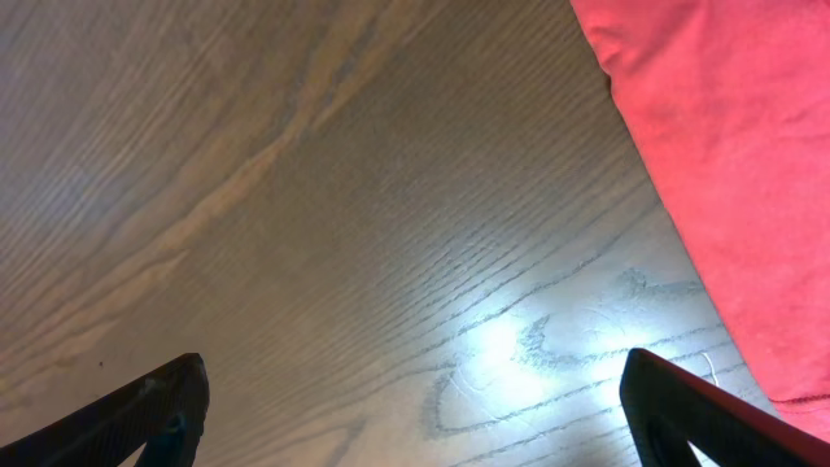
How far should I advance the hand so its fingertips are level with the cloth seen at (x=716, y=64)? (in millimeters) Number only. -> 145
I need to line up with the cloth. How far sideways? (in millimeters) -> right: 146
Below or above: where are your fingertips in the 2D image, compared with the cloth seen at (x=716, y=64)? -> below
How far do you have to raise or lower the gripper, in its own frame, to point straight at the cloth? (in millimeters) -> up: 61
